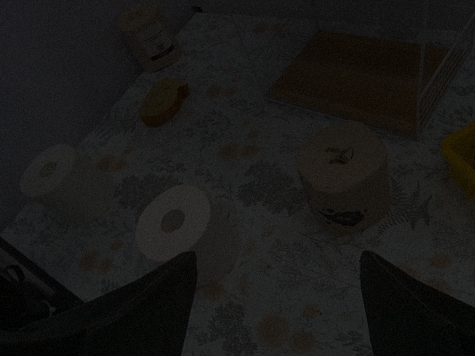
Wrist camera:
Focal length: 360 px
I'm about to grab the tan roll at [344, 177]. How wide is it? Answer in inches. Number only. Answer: 3.9
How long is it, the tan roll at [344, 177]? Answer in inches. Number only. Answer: 5.5
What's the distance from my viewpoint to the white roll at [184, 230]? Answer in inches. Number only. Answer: 17.9
